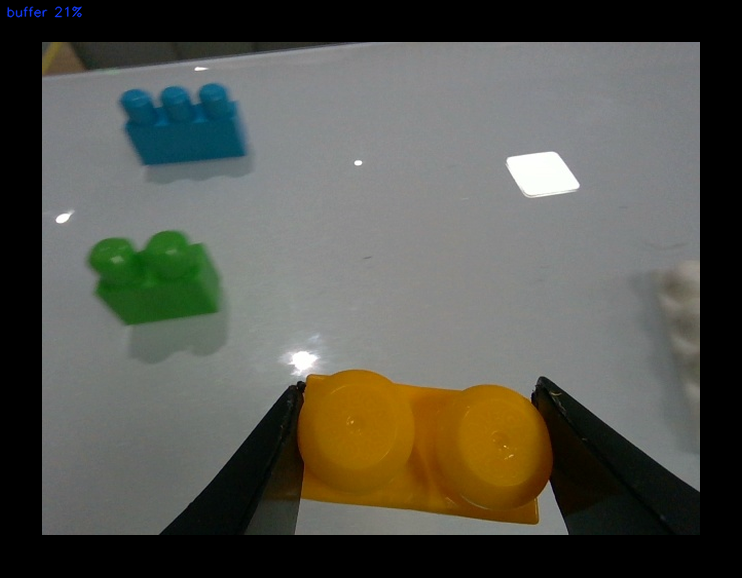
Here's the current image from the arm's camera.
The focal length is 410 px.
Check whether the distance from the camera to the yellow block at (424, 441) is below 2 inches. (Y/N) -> N.
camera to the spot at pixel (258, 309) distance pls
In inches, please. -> 11.2 inches.
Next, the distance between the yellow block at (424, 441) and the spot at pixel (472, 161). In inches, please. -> 13.2 inches.
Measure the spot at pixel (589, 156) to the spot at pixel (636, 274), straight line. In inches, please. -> 5.6 inches.
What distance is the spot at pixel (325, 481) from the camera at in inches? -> 3.3 inches.
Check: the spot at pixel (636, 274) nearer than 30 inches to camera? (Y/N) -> Y.
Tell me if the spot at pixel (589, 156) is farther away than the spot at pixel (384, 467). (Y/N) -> Y.
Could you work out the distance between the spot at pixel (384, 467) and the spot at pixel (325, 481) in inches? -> 0.5 inches.
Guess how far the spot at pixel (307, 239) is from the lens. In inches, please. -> 12.7 inches.
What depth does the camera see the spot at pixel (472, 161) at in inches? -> 14.9 inches.
